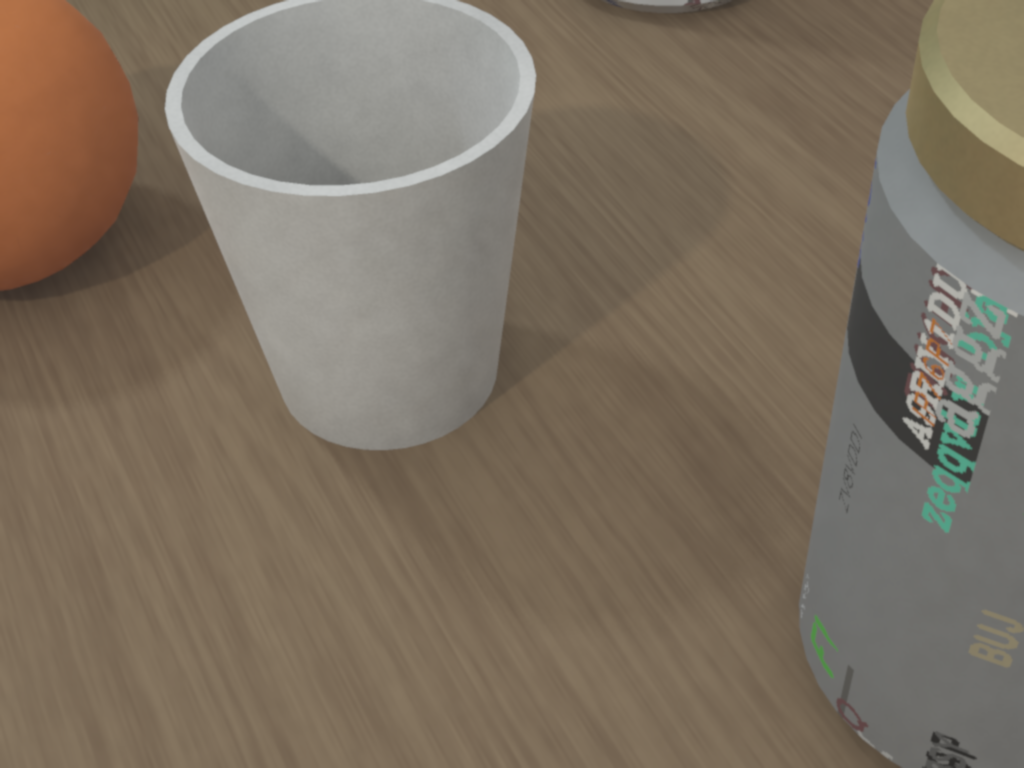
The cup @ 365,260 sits 11 in from the camera.
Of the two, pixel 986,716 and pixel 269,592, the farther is pixel 269,592.
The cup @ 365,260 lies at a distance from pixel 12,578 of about 4 in.
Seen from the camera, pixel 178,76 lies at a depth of 11 in.
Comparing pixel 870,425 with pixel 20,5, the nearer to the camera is pixel 870,425.
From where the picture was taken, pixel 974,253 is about 7 in away.
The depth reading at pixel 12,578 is 12 in.
